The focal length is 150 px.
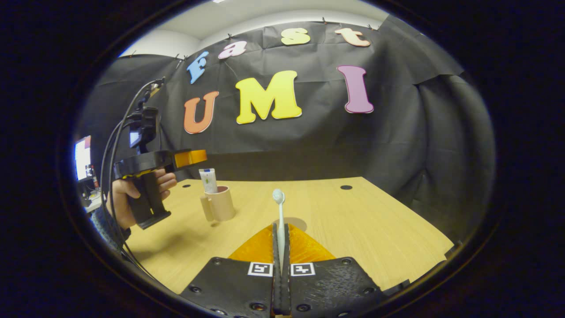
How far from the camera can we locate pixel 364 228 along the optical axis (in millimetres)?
266

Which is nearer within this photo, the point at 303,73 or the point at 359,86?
the point at 359,86

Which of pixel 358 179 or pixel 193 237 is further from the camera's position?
pixel 358 179

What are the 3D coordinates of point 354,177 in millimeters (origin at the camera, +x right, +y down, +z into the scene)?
(373, 89, 686)

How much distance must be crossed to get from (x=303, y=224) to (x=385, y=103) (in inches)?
27.87

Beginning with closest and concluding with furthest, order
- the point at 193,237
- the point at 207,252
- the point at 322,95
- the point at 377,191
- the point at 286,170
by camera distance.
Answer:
the point at 207,252
the point at 193,237
the point at 377,191
the point at 322,95
the point at 286,170

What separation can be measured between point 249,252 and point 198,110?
1018 mm

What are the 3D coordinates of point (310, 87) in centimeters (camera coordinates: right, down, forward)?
(13.1, -42.9, 60.7)

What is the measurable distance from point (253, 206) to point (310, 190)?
253mm

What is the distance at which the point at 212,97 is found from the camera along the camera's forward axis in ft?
2.452

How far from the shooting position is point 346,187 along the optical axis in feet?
1.873

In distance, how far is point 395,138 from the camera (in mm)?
536

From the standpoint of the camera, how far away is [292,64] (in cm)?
61.2

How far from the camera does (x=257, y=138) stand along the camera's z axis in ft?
2.366

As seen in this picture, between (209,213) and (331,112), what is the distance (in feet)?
2.160

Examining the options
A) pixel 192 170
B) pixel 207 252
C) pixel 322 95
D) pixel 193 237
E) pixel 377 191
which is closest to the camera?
pixel 207 252

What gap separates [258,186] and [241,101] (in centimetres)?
54.5

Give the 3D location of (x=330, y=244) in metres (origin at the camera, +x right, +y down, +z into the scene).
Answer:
(0.095, 0.193, 0.235)

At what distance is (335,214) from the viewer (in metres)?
0.359

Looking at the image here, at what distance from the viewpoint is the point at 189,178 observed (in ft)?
2.872

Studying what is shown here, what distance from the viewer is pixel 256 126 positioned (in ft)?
2.348

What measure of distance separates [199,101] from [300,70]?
70.6cm

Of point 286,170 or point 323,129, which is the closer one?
point 323,129
